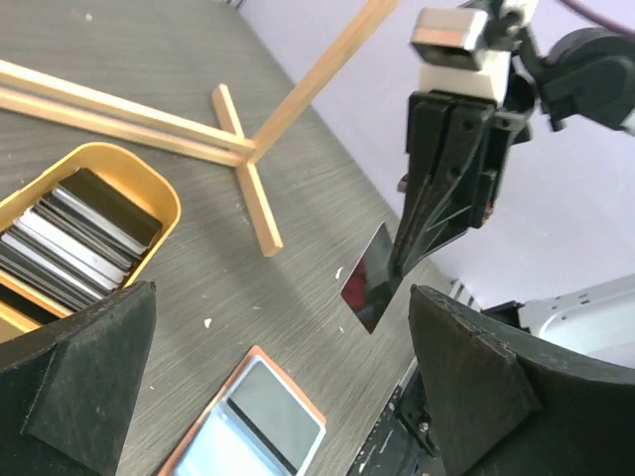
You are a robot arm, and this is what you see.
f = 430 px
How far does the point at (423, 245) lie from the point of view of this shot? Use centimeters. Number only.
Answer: 32.0
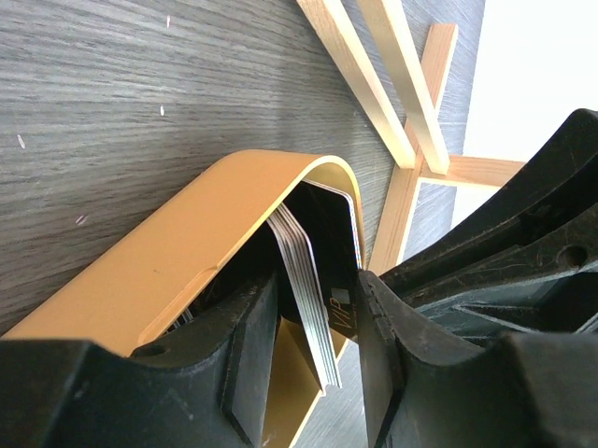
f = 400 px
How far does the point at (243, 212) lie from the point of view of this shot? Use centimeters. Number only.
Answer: 11.6
